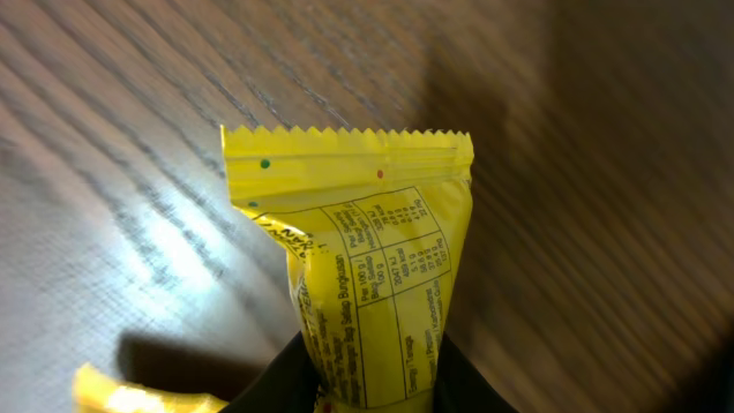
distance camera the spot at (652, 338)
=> Maybe 141mm.
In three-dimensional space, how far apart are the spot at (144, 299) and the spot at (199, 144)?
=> Best guess: 60mm.
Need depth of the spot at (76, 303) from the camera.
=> Depth: 134mm.
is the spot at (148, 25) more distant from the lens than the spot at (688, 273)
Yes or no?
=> no
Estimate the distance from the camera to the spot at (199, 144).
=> Estimated at 123mm.
